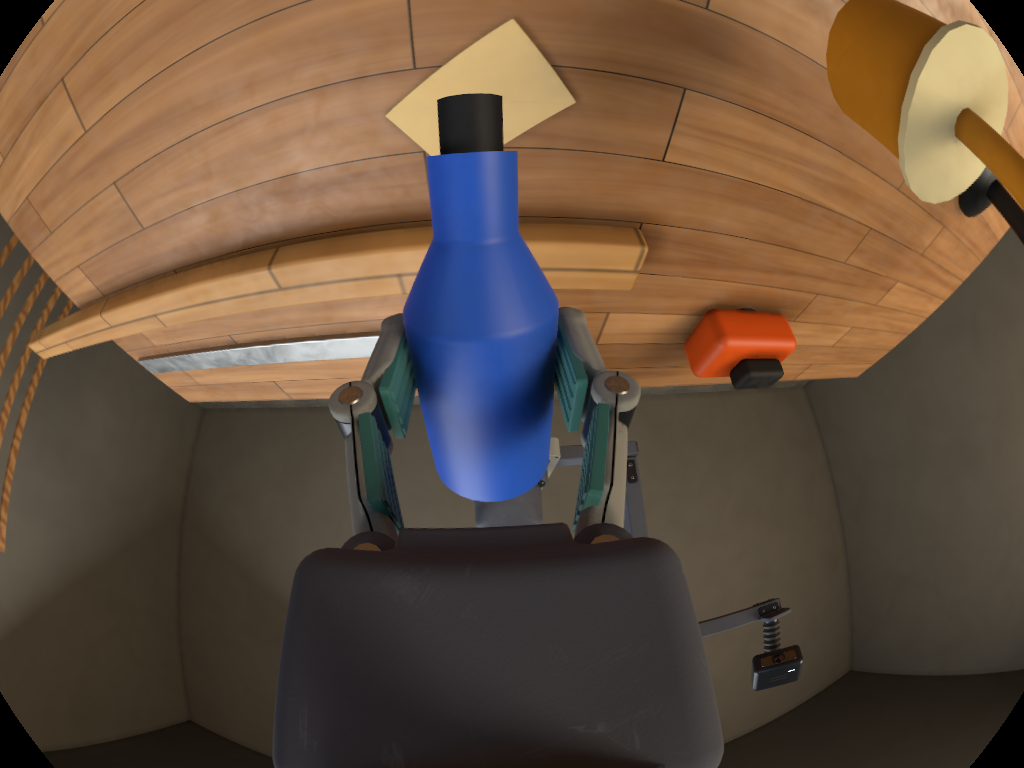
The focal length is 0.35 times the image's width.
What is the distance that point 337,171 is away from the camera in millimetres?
268

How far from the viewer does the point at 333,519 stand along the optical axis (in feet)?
7.210

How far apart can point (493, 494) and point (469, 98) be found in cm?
14.4

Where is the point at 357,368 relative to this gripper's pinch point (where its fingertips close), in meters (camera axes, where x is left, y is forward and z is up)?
(0.256, 0.447, 0.015)

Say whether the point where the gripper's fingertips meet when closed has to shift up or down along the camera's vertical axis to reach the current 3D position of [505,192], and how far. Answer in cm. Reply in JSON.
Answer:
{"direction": "up", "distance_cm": 4.4}

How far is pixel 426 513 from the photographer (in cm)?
226.6

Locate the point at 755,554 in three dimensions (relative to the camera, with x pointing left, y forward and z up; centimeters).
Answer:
(-187.9, 211.7, -131.6)

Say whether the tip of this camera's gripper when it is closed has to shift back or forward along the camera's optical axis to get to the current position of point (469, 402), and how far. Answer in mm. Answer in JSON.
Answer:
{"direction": "back", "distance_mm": 18}

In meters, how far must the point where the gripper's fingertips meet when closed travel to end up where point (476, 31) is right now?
0.249

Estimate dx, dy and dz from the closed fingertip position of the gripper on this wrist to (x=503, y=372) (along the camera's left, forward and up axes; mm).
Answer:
(-8, -24, -8)

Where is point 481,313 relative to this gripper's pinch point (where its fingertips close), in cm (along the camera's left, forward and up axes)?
(-0.2, -3.3, 0.9)

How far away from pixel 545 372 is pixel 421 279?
0.052 m

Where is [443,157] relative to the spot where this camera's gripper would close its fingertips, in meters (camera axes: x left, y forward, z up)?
(0.008, -0.050, 0.051)

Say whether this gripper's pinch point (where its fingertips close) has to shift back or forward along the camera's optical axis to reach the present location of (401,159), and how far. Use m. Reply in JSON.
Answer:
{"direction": "forward", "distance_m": 0.134}

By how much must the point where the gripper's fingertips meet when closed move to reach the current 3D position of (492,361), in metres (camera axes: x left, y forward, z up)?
(-0.005, -0.027, -0.005)

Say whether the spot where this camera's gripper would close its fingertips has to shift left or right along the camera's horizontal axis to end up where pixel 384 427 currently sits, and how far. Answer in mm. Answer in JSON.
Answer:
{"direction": "left", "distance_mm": 30}

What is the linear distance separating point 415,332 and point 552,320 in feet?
0.145

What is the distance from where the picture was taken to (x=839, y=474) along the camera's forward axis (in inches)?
89.71

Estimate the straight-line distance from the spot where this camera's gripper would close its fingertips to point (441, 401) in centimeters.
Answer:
2.6

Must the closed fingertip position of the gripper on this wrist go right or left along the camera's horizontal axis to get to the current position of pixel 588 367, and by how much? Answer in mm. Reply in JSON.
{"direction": "right", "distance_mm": 35}
